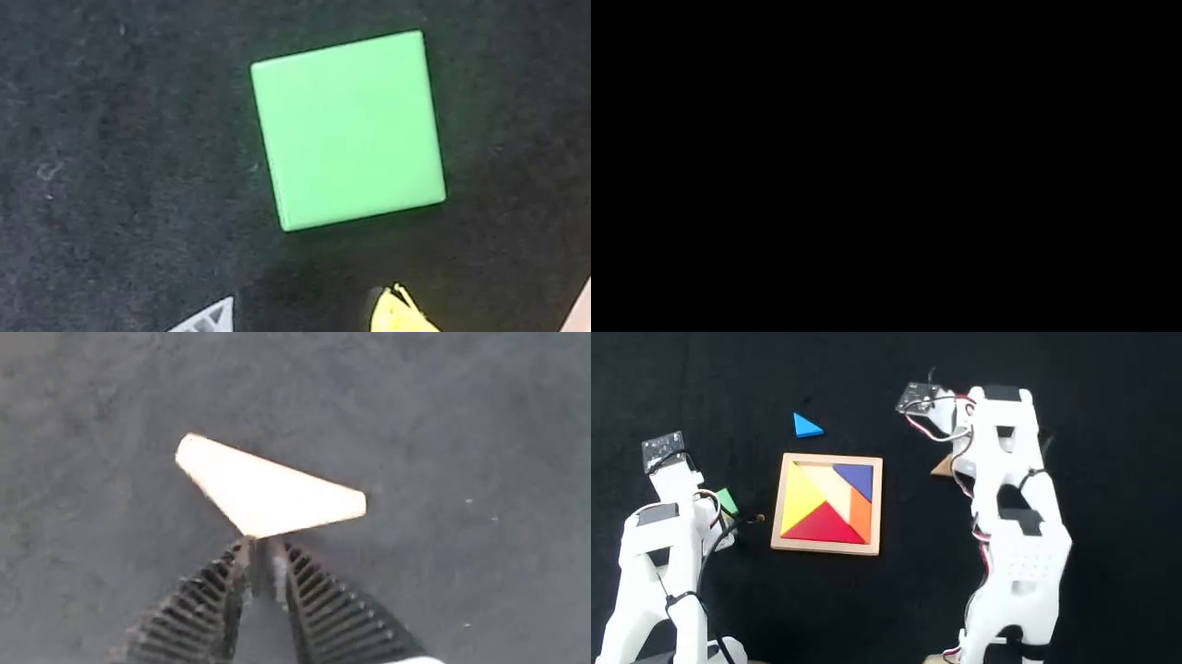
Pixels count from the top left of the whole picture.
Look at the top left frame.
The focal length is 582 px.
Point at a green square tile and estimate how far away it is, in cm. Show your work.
Pixel: (348, 130)
Edge pixels: (335, 46), (367, 217)
Size in the image = sqrt((367 - 335)^2 + (217 - 46)^2) = 174 px
True size ≈ 3.5 cm
Distance from the camera = focal length * true size / size in the image = 582 * 3.5 / 174 = 11.7 cm
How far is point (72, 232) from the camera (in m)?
0.133
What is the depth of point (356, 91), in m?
0.118
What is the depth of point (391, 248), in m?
0.134
